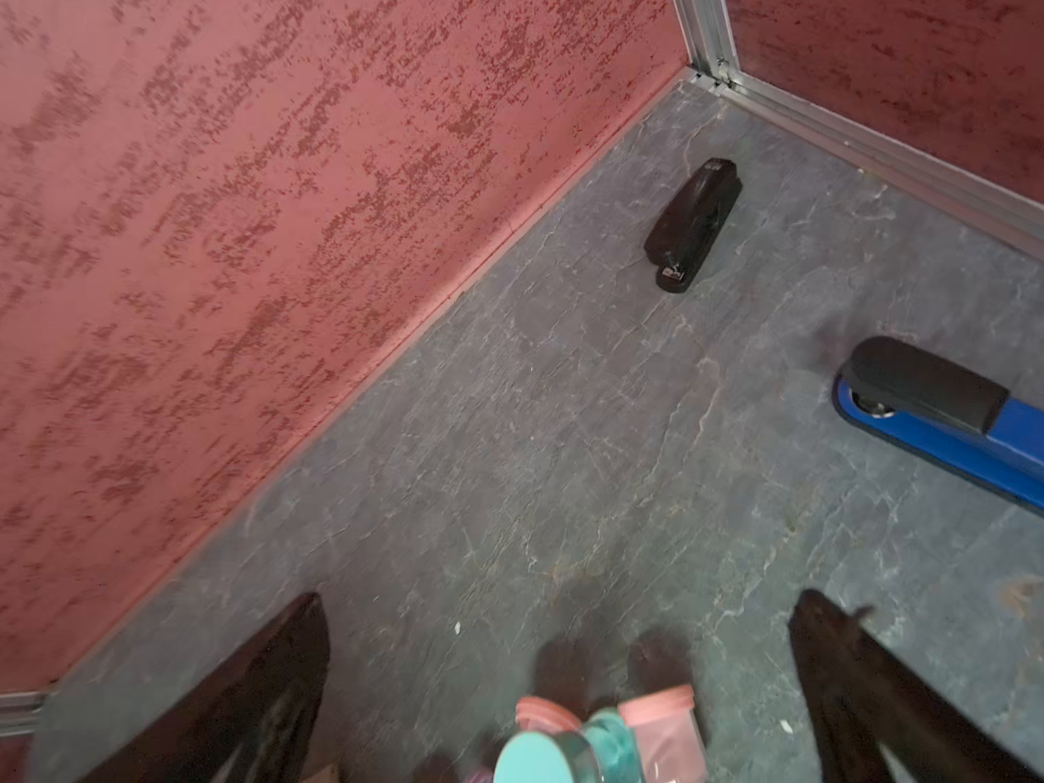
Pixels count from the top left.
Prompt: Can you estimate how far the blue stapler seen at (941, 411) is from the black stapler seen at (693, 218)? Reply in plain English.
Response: As the crow flies, the black stapler seen at (693, 218) to the blue stapler seen at (941, 411) is 21 cm.

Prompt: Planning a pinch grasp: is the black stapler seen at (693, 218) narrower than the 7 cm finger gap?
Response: Yes.

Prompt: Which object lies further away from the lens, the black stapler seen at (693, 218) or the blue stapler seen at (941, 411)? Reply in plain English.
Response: In terms of distance to the camera, between the black stapler seen at (693, 218) and the blue stapler seen at (941, 411) the larger belongs to the black stapler.

